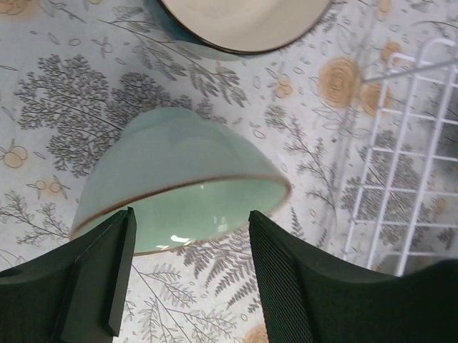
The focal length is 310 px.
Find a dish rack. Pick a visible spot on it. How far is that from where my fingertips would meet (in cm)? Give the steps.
Where the fingertips would meet: pixel (190, 213), depth ≈ 14.9 cm
Dish rack: pixel (413, 74), depth ≈ 25.0 cm
Forward = object depth - fingertip depth = 25.0 - 14.9 = 10.1 cm
Right of the fingertips ≈ 18.2 cm
Down from the fingertips ≈ -10.1 cm
Distance = √(forward² + right² + down²) = √(10.1² + 18.2² + (-10.1)²) = 23.1 cm
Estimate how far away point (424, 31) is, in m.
0.260
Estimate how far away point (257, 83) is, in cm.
22.8
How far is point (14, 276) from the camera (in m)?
0.066
